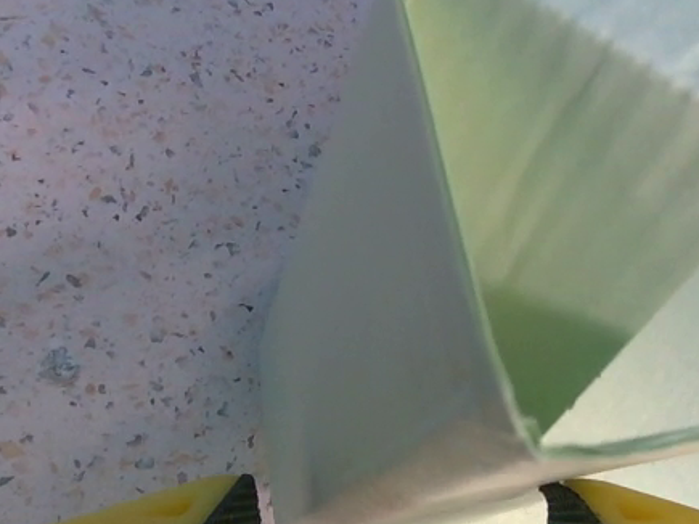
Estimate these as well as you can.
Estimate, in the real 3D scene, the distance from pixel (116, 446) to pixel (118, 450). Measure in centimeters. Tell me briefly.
Approximately 0.1 cm.
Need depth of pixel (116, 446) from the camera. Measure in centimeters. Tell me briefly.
Looks like 13.9 cm.
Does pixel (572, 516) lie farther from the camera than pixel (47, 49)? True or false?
False
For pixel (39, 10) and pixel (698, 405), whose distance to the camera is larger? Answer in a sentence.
Pixel (698, 405) sits farther back.
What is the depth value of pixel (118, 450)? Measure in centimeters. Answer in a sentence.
It's about 13.9 cm away.
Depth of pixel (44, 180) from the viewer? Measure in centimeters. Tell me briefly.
Roughly 15.1 cm.
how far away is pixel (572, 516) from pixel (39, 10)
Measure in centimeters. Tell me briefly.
Around 16.5 cm, point to point.
